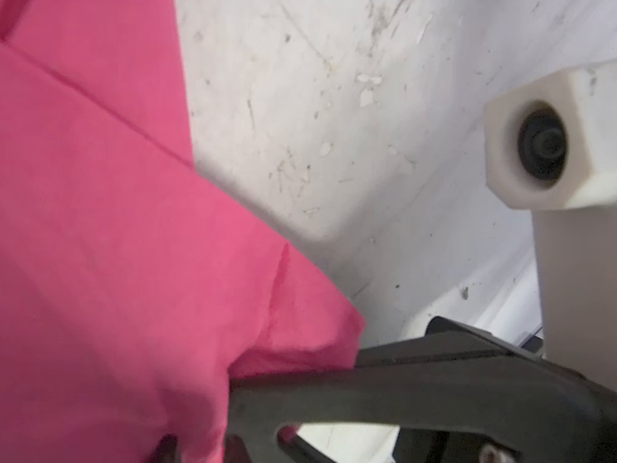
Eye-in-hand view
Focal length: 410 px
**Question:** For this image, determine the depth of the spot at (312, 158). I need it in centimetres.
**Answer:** about 11.1 centimetres

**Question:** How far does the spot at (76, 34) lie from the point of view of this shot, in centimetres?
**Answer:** about 5.5 centimetres

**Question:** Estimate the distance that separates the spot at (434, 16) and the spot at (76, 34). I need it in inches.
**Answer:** about 4.2 inches

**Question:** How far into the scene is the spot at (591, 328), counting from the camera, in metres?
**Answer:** about 0.137 metres

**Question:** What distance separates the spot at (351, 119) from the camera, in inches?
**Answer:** about 4.6 inches

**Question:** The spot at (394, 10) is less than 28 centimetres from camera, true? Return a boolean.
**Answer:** true

